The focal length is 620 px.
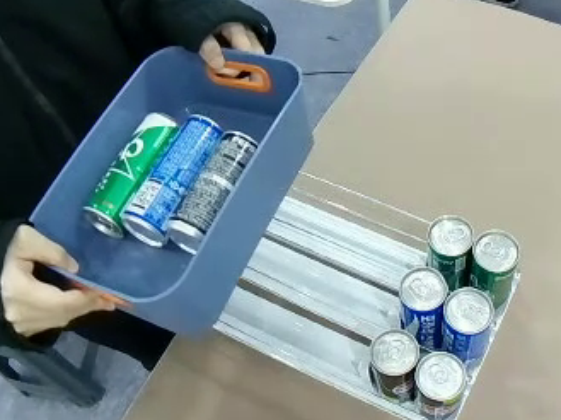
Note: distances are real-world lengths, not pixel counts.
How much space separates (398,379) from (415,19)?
0.689 metres

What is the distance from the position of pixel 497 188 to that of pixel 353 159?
21.5 cm

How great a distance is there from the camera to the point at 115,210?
2.026ft

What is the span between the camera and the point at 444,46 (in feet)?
3.273

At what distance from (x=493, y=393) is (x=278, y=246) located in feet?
1.140

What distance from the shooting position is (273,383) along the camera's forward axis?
29.30 inches

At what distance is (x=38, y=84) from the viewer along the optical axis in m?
0.648

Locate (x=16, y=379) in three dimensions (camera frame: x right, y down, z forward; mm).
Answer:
(-811, 492, 1689)

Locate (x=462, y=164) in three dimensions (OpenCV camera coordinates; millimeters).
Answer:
(264, -68, 862)

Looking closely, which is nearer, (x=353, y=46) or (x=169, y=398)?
(x=169, y=398)

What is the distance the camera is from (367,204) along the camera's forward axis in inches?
33.68

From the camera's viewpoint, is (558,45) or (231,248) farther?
(558,45)

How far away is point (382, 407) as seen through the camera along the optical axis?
2.249 ft

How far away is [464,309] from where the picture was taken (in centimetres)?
59.6

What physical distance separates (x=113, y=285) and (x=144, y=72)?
23.9 centimetres

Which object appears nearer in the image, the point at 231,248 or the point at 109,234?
the point at 231,248

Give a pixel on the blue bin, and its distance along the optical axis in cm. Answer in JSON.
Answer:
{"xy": [263, 181], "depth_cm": 60.3}

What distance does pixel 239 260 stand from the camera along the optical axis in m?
0.610
